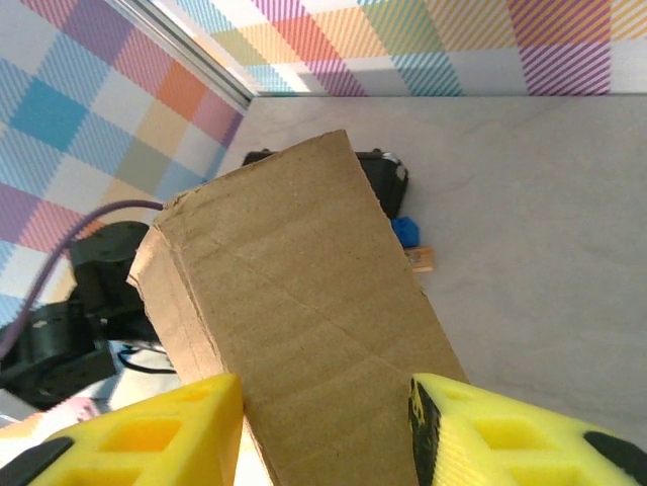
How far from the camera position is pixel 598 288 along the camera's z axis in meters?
0.390

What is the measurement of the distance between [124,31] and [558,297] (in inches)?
31.24

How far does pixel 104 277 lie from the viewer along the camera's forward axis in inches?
12.74

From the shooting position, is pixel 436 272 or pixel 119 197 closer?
pixel 436 272

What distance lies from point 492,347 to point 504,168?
0.218m

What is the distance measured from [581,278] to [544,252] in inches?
1.76

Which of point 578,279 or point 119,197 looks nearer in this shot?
point 578,279

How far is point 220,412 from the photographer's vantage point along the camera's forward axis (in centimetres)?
7.5

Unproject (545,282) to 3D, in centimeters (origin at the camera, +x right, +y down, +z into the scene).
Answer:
(24.0, 4.1, 41.9)

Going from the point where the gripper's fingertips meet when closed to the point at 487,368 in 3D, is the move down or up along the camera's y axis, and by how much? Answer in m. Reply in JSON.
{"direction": "down", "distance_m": 0.097}

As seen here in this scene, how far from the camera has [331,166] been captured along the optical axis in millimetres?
109

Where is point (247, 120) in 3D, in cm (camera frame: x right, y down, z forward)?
(-15.3, -26.3, 84.6)

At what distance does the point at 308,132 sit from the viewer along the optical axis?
0.720 meters

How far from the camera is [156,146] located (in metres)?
0.795

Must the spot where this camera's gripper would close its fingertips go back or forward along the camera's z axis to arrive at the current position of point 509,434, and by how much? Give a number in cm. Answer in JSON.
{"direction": "back", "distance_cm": 2.2}

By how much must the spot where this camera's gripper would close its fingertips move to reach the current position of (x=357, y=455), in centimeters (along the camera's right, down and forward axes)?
(0.8, 1.5, 0.0)

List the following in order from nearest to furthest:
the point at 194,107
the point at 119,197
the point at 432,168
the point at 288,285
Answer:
the point at 288,285, the point at 432,168, the point at 119,197, the point at 194,107

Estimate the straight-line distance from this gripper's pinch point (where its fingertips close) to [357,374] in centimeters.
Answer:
1.0

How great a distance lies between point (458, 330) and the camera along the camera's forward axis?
0.453 m

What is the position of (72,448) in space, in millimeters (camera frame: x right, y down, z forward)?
(-39, 32, 61)

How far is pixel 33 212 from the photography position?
26.40 inches

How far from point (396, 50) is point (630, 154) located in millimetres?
306

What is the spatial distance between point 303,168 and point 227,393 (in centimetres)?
5.9

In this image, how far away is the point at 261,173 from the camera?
0.106 meters

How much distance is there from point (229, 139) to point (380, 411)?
893 millimetres

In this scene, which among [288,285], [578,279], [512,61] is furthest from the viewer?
[512,61]

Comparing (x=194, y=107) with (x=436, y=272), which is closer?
(x=436, y=272)
